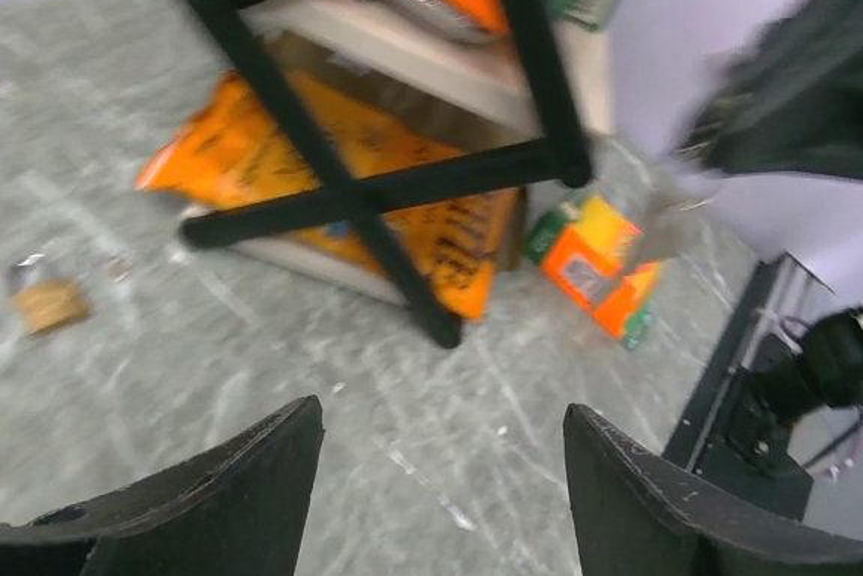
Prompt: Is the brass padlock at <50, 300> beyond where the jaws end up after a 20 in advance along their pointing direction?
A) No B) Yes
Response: A)

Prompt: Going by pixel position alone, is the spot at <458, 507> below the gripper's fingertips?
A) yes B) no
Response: A)

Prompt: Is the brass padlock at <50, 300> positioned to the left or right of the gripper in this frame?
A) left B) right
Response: A)

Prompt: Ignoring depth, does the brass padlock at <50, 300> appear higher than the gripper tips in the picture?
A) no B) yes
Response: B)

